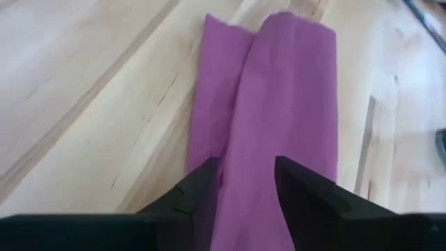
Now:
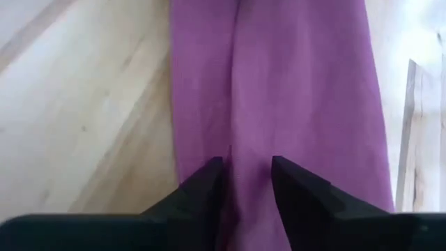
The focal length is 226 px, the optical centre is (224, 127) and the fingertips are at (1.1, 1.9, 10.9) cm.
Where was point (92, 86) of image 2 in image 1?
[140, 114]
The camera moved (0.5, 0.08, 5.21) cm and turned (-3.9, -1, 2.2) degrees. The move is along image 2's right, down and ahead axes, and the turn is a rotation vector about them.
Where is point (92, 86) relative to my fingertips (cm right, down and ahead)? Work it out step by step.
Same point in image 1: (140, 114)
Lens distortion: small
Without the rotation = (140, 114) rotated by (3.9, 1, -2.2) degrees = (143, 102)
Parallax in x = 143 - 92 = 51 px
Pixels from centre = 143 - 224 = -81 px
Depth = (focal length * move right - pixels from centre * move ahead) / parallax = (226 * 0.5 - (-81) * 5.21) / 51 = (113 - (-422.01)) / 51 = 535.01 / 51 = 10.5 cm
Right of the camera = (x - centre x) * depth / focal length = (92 - 224) * 10.5 / 226 = -6.1 cm
Down from the camera = (y - centre y) * depth / focal length = (86 - 127) * 10.5 / 226 = -1.9 cm
From the fingertips = (right, down, depth) - fingertips = (-6.1, -1.9, 10.5) - (1.1, 1.9, 10.9) = (-7.2, -3.8, -0.4) cm
Between the fingers? no
